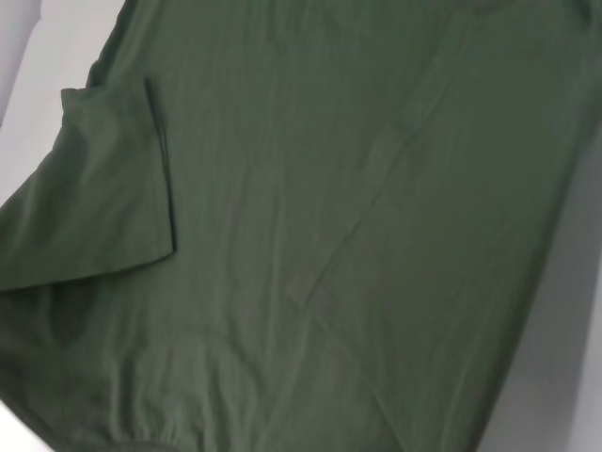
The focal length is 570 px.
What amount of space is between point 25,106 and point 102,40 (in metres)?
0.194

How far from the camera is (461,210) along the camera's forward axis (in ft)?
0.925

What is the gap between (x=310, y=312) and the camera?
33.3 centimetres

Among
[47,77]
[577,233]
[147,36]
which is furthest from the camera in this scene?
[47,77]

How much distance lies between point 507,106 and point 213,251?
0.735 feet

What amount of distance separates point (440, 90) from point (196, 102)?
235 mm

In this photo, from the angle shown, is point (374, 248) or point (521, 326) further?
point (374, 248)

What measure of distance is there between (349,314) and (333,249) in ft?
0.135

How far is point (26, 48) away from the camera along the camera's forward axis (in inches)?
32.71

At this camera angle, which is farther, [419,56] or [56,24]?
[56,24]

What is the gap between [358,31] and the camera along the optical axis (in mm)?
363

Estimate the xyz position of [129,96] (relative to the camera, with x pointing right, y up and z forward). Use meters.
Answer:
(-0.170, 0.126, 0.549)

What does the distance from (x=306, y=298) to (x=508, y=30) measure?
18.1cm

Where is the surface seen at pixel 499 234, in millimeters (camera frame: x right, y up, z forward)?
(90, -3, 266)

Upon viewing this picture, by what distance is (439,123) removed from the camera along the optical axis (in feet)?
1.000

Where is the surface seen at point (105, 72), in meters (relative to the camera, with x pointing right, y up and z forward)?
(-0.204, 0.158, 0.584)

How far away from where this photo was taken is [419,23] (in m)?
0.330

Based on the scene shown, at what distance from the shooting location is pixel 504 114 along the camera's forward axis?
280 mm

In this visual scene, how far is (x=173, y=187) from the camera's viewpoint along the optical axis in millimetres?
468

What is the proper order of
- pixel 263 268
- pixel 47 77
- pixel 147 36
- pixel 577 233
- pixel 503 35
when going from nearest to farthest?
pixel 577 233, pixel 503 35, pixel 263 268, pixel 147 36, pixel 47 77

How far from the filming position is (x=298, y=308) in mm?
340

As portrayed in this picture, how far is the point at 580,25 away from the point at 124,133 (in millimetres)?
397

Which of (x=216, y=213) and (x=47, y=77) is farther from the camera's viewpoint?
(x=47, y=77)
